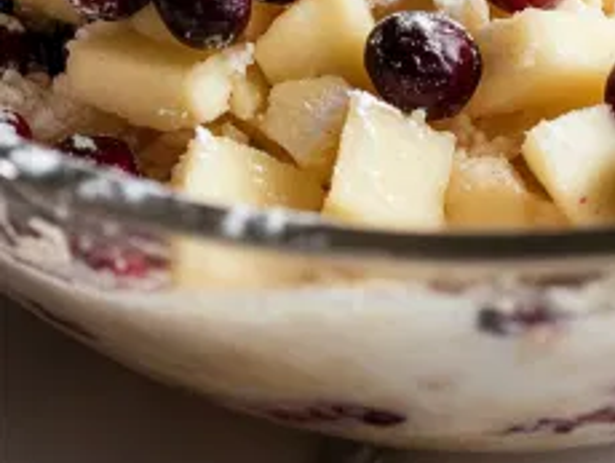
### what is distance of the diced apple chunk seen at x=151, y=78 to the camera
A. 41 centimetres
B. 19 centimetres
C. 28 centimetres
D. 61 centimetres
A

